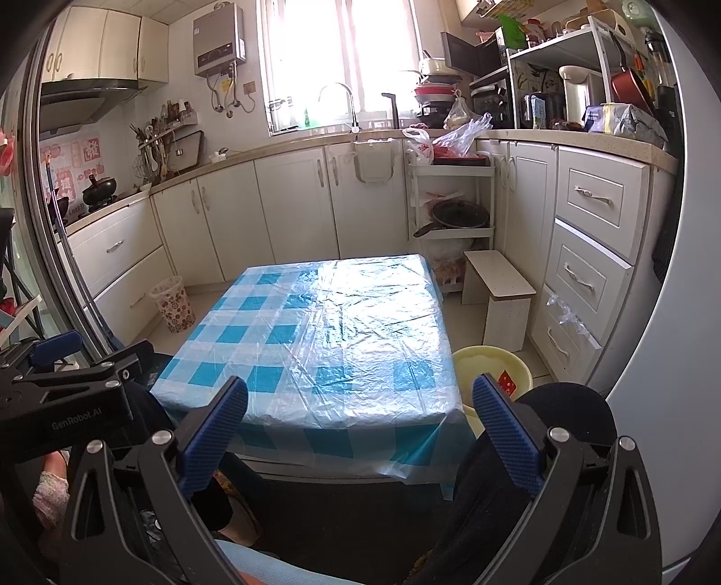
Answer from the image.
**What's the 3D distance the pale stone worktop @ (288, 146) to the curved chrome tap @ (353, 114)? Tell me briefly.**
Roughly 55.5 centimeters.

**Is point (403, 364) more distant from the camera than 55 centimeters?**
no

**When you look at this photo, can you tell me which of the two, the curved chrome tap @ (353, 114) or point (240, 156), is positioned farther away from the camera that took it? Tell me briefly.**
The curved chrome tap @ (353, 114) sits farther back.

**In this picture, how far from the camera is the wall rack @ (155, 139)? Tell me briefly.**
Roughly 131.6 centimeters from the viewpoint.

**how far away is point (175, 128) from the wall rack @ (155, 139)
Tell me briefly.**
The distance is about 18.5 centimeters.

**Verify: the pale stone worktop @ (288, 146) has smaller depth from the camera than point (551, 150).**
no

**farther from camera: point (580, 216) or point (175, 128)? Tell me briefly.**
Point (175, 128), it's more distant.

